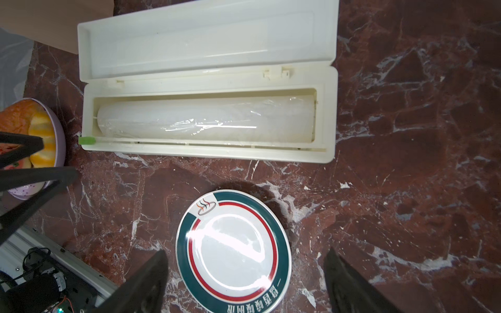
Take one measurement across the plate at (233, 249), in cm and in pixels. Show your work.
Real span ≈ 18.2 cm
Edges: (175, 251), (289, 251)
Span in the image = 289 − 175 = 114 px
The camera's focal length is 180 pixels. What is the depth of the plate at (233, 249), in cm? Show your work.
Distance = focal length × real span ÷ span in the image = 180 × 18.2 ÷ 114 = 28.7 cm
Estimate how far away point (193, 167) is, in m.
0.301
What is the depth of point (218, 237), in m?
0.283
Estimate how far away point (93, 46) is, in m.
0.255
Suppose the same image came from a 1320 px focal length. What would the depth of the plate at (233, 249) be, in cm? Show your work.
Distance = focal length × real span ÷ span in the image = 1320 × 18.2 ÷ 114 = 210.7 cm
